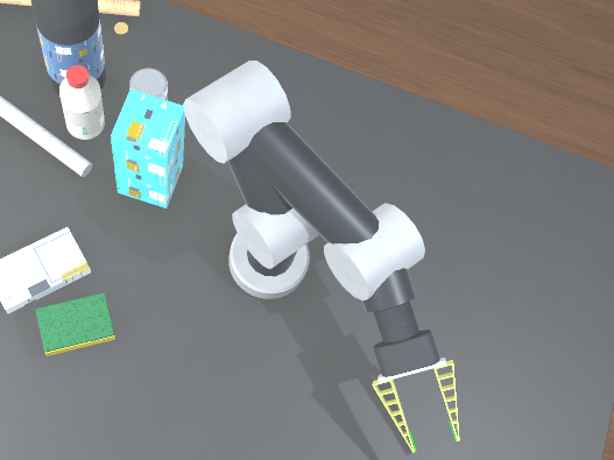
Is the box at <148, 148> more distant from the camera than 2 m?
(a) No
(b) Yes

(a) No

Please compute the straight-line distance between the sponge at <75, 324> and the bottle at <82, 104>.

0.3 m

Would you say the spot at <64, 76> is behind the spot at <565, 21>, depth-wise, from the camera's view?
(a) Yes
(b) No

(b) No

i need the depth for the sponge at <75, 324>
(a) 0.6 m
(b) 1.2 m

(b) 1.2 m

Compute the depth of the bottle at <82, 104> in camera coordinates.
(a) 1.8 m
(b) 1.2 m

(b) 1.2 m

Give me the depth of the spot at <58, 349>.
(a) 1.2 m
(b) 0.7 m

(a) 1.2 m

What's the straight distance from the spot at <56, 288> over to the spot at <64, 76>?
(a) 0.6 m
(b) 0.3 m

(b) 0.3 m

